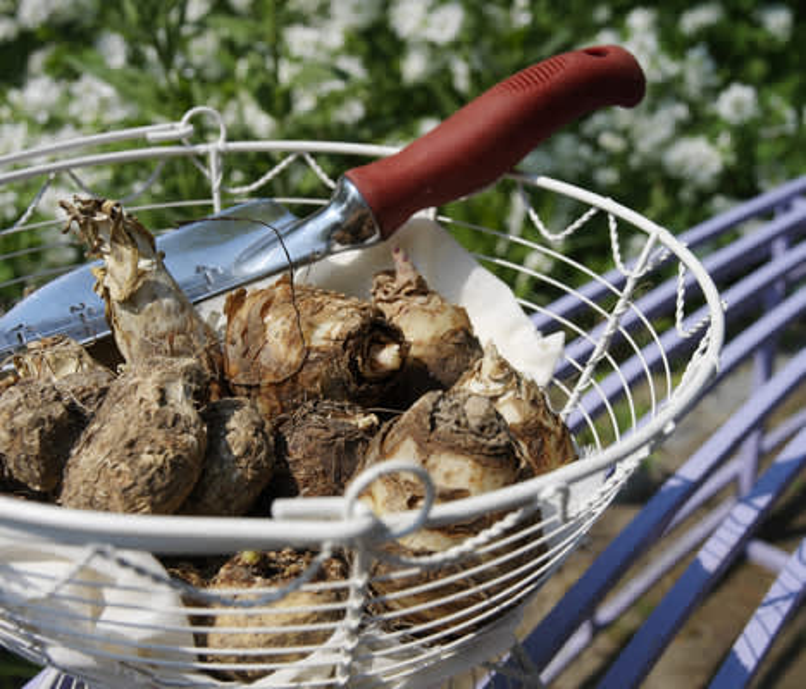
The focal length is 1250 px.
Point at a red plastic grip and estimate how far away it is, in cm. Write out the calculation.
Pixel: (495, 131)
Edges: (367, 204), (632, 59)
Apparent size = sqrt((632 - 367)^2 + (204 - 59)^2) = 302 px
Actual size ≈ 12.0 cm
Depth = focal length * actual size / apparent size = 1250 * 12.0 / 302 = 49.7 cm
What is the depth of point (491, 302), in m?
0.512
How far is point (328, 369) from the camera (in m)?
0.433
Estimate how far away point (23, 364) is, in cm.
42.7
